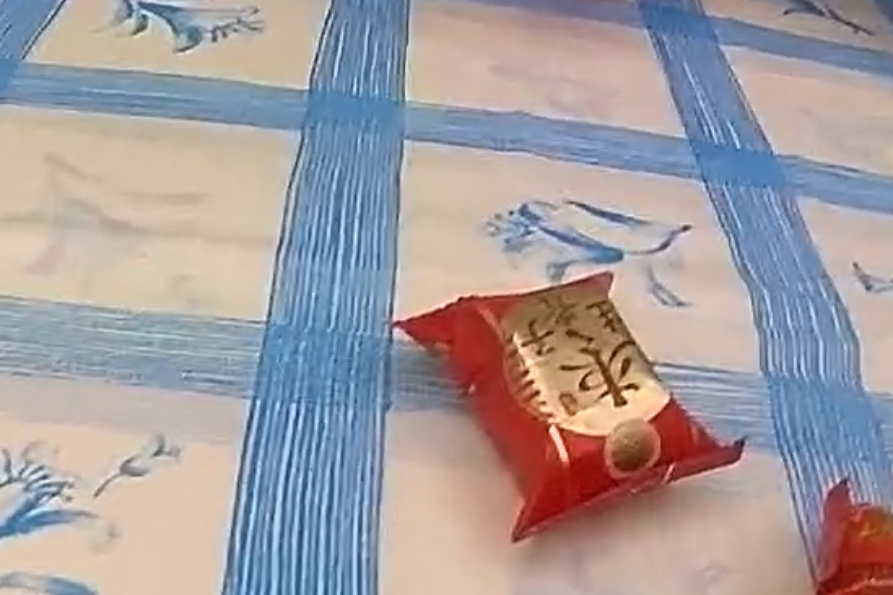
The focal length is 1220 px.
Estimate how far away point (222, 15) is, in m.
0.378
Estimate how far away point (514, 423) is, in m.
0.235
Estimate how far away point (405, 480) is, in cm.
24.3
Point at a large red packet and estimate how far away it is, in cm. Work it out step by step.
Position in the image: (553, 369)
Endpoints: (519, 293), (629, 494)
Size in pixels = sqrt((629 - 519)**2 + (494 - 293)**2) = 229 px
Real size ~ 4.7 cm
Distance from the camera = focal length * real size / size in pixels = 1220 * 4.7 / 229 = 25.0 cm
